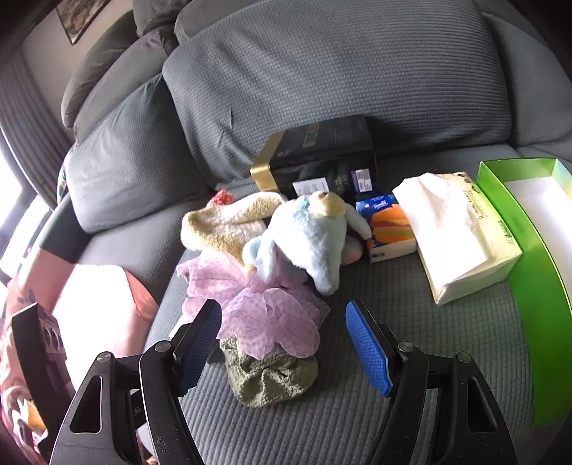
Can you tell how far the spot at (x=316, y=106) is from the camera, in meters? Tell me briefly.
That's 0.287 meters.
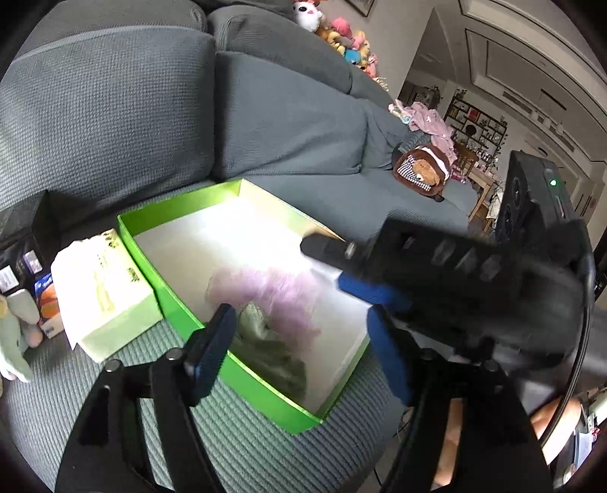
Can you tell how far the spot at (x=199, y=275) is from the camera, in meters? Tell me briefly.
That's 0.259 meters.
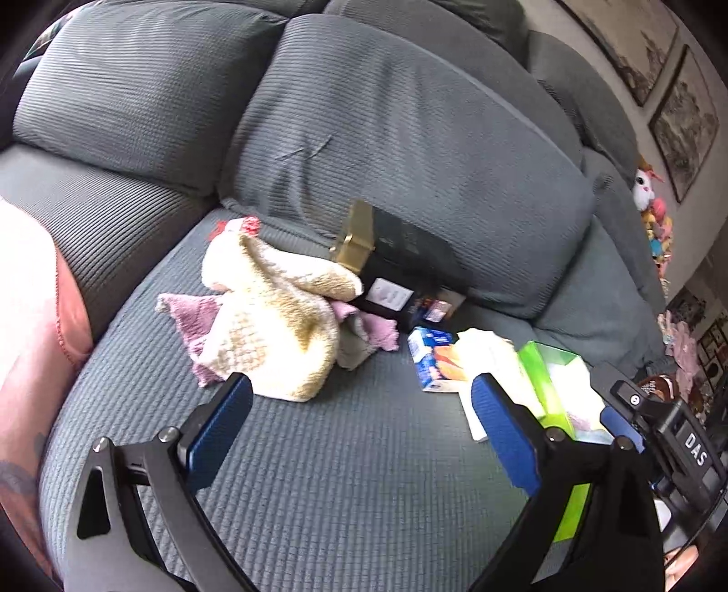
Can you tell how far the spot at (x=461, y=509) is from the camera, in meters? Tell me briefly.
That's 0.194 meters.
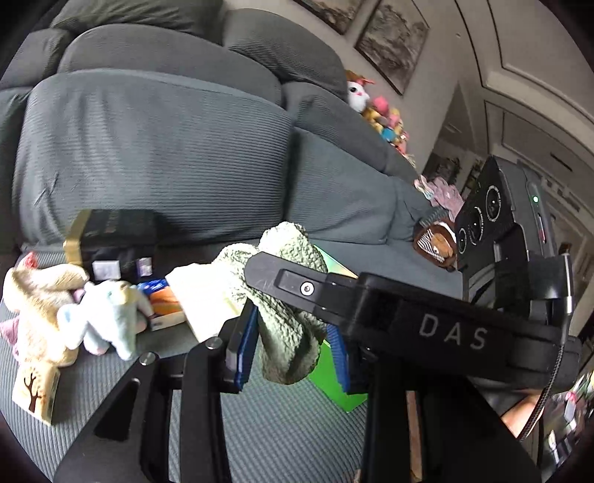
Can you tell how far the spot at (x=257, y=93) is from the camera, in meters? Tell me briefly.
That's 0.550 meters.
